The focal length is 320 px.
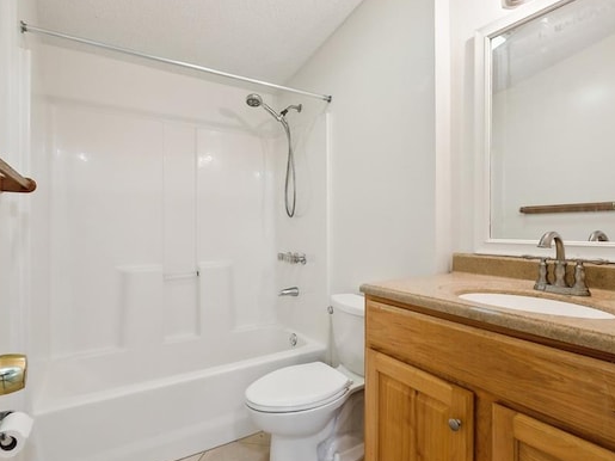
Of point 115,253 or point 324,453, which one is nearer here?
point 324,453

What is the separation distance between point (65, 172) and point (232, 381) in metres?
1.65

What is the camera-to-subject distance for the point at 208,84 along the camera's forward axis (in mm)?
2466

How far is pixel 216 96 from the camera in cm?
251

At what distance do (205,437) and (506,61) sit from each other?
2198mm

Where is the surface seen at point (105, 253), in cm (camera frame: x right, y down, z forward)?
(-132, 15, 216)

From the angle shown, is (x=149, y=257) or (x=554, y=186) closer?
(x=554, y=186)

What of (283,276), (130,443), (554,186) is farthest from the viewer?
(283,276)

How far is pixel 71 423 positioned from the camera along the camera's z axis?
4.55 ft

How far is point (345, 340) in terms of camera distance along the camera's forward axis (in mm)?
1609

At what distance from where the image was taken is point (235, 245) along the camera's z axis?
8.49 ft

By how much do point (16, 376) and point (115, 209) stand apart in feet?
6.54

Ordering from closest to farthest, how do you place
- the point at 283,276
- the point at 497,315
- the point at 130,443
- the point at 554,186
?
1. the point at 497,315
2. the point at 554,186
3. the point at 130,443
4. the point at 283,276

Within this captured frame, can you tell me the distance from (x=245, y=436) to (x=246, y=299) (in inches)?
40.7

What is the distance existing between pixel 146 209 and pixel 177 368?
1129 mm

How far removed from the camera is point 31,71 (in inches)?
58.6

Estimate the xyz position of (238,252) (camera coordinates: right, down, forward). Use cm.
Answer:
(-55, 18, 260)

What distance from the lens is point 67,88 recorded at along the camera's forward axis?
2071mm

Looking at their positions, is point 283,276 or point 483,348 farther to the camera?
point 283,276

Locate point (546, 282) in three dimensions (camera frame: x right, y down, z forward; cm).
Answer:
(75, 16, 100)

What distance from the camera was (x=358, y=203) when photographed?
180 cm

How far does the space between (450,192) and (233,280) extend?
175cm

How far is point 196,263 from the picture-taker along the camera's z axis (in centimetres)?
243
